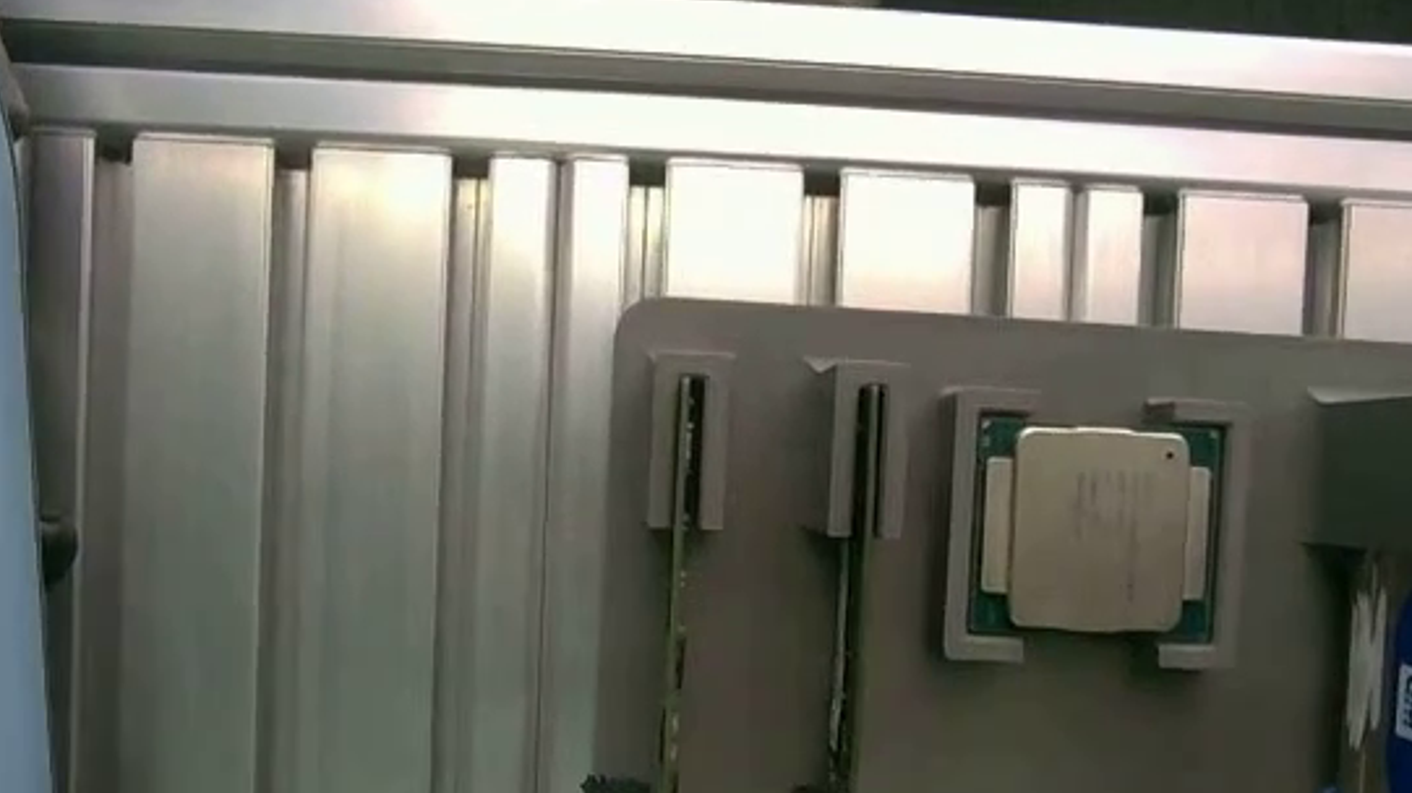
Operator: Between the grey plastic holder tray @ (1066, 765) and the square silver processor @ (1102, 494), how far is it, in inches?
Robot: 2.5
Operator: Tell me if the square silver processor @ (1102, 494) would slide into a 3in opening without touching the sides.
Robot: yes
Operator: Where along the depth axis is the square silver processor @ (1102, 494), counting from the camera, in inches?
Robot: 8.5
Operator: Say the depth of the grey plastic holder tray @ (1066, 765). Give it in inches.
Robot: 9.1
